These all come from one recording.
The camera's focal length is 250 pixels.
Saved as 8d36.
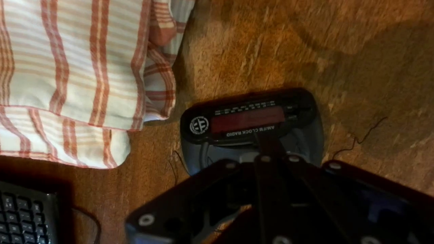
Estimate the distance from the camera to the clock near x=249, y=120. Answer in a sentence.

The clock near x=249, y=120 sits about 0.229 meters away.

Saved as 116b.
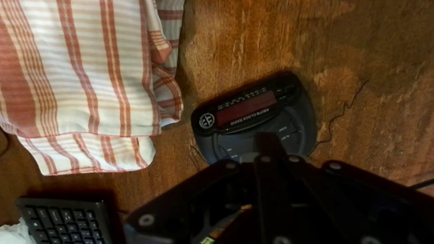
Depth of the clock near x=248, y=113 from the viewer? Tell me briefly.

Depth: 0.267 meters.

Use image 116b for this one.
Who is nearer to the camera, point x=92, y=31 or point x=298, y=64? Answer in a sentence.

It looks like point x=92, y=31 is nearer.

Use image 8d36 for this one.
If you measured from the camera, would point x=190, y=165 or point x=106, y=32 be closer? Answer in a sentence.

Point x=106, y=32 is closer.

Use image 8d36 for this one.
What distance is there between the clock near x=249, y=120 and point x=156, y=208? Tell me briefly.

Straight line: 0.151 meters.

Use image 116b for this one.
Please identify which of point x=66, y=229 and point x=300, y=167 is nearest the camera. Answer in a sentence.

It looks like point x=300, y=167 is nearer.

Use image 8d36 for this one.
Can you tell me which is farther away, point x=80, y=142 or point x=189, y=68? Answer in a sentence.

I think point x=189, y=68.

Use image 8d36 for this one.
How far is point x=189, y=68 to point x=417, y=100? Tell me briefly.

0.229 meters or so.

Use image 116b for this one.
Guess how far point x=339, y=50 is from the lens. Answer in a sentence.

Point x=339, y=50 sits about 0.274 meters away.

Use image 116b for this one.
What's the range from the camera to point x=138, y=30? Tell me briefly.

Depth: 0.202 meters.

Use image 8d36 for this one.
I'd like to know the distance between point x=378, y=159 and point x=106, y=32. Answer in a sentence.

It comes to 0.292 meters.

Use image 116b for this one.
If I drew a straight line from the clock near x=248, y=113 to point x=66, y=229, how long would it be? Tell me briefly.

approx 0.323 meters

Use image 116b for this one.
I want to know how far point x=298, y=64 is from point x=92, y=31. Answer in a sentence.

I'd say 0.208 meters.

